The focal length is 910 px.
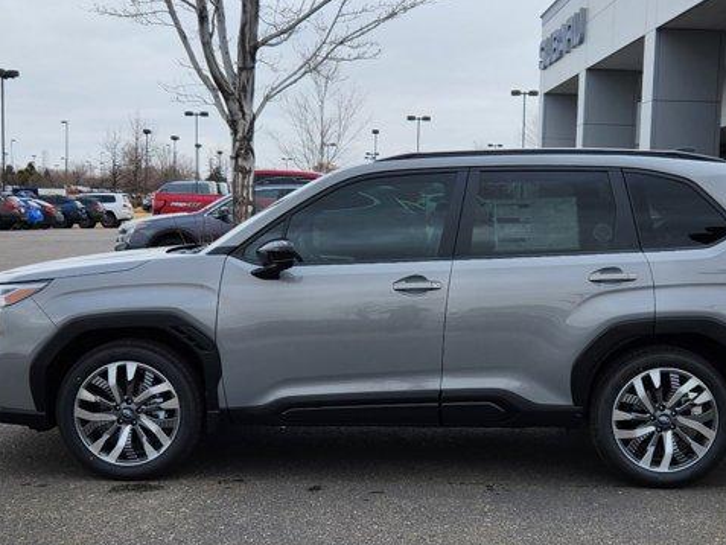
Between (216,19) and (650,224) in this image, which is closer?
(650,224)

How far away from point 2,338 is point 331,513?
1.99 meters

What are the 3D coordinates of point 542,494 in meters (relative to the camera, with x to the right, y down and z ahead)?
(0.96, 1.18, 4.80)

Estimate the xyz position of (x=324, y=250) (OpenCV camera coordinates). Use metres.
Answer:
(-0.20, -0.12, 4.93)

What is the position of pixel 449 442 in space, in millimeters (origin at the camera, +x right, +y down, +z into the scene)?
(564, 1103, 5880)

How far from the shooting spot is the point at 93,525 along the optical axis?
4351 mm

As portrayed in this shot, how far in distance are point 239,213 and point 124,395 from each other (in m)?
4.78

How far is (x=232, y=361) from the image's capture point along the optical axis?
4798 mm

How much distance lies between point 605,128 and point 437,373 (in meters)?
23.8

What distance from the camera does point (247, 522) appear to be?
14.4 ft

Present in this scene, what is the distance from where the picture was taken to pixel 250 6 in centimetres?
889

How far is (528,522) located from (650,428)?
2.99 ft

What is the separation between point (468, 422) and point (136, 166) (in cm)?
7155

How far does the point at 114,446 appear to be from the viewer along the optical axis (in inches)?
194

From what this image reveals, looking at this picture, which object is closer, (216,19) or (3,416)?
(3,416)

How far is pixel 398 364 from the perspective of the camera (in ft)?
15.6

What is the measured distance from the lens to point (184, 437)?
16.0 feet

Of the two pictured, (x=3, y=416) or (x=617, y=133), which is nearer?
(x=3, y=416)

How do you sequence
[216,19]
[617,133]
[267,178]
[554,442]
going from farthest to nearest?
[617,133] → [267,178] → [216,19] → [554,442]

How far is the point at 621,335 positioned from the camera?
470cm

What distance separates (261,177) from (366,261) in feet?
43.5

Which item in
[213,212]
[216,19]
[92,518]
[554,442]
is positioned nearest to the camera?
[92,518]

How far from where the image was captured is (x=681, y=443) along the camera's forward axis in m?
4.80
